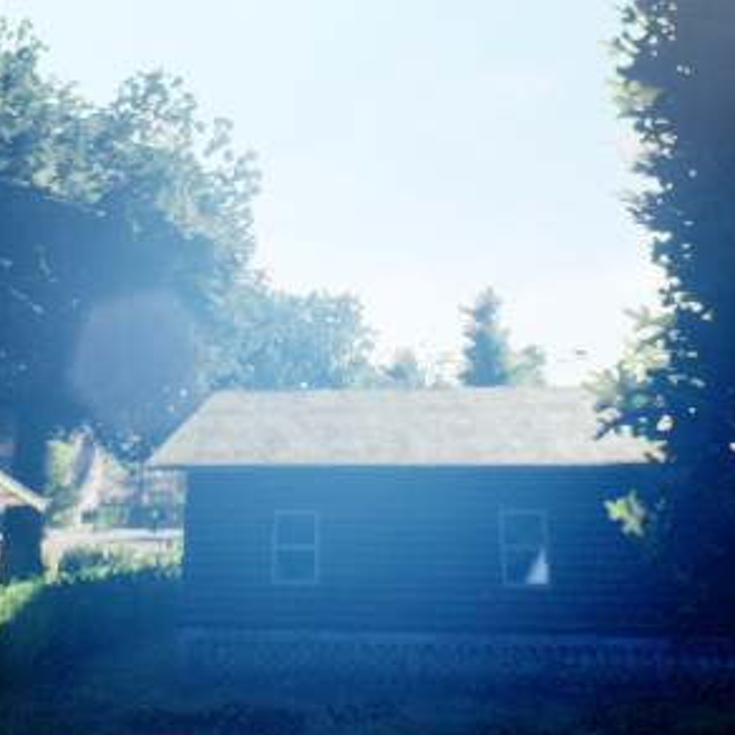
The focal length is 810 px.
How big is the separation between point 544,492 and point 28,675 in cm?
1238

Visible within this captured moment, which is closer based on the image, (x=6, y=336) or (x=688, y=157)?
(x=688, y=157)

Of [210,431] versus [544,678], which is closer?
[544,678]

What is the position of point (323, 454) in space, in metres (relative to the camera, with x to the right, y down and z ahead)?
(-1.04, 1.75, 18.68)

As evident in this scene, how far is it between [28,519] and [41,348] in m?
8.40

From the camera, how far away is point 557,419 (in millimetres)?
20946

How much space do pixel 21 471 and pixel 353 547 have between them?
946 inches

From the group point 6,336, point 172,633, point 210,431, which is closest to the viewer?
point 210,431

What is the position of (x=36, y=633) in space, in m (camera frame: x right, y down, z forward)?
(-7.62, 5.83, 19.57)

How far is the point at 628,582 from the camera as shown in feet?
61.4

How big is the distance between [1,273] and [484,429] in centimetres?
1783

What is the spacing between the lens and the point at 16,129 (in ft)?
97.9

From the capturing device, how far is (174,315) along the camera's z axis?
111 ft

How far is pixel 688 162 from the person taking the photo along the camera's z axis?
16953mm

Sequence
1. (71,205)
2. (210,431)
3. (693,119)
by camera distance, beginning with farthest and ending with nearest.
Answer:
(71,205) → (210,431) → (693,119)

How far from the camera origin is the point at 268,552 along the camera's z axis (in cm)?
1923

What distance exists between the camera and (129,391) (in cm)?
3764

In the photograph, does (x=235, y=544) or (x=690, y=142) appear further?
(x=235, y=544)

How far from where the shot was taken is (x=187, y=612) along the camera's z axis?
1918 cm

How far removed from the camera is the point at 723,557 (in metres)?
15.3

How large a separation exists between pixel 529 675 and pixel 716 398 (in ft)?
23.0

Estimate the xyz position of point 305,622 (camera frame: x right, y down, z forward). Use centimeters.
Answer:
(-142, 530, 1899)

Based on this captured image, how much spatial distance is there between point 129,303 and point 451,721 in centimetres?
2209
